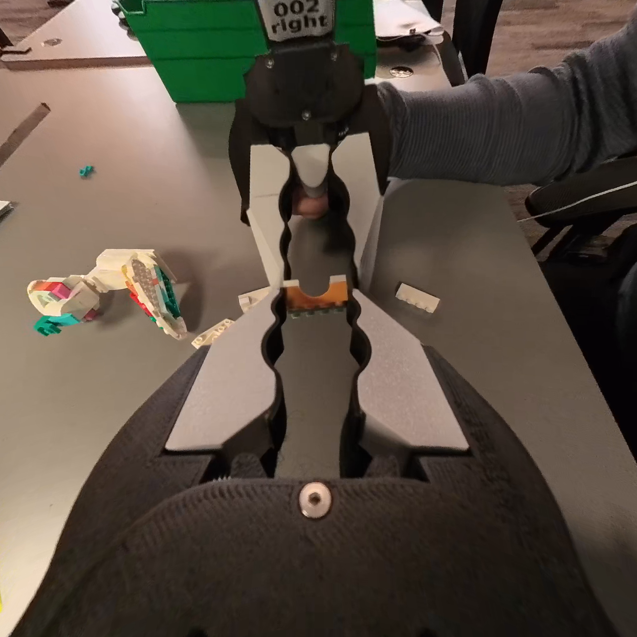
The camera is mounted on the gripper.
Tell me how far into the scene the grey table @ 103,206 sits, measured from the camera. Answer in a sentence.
The camera's distance to the grey table @ 103,206 comes out to 29 centimetres.
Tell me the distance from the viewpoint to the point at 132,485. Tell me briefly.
The point at 132,485 sits 6 centimetres from the camera.
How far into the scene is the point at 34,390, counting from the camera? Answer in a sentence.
Along the camera's viewing axis, the point at 34,390 is 20 centimetres out.
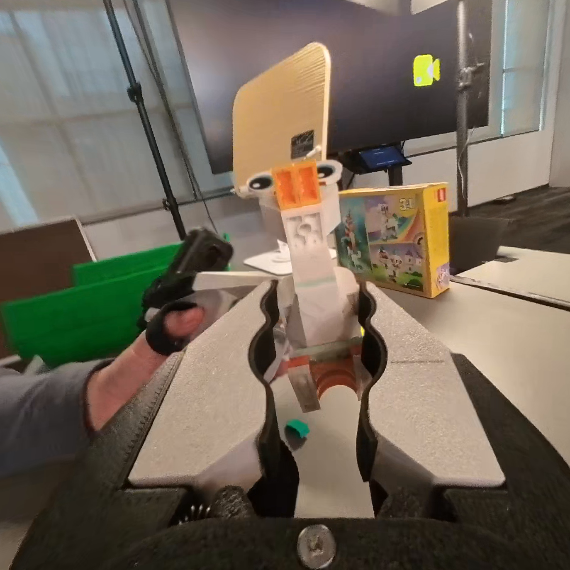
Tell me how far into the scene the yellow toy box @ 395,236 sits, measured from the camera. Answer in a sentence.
The camera's distance to the yellow toy box @ 395,236 comes out to 45 centimetres.
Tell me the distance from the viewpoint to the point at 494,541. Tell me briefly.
The point at 494,541 sits 4 centimetres from the camera.
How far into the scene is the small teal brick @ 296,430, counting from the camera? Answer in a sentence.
Along the camera's viewing axis, the small teal brick @ 296,430 is 25 centimetres out.
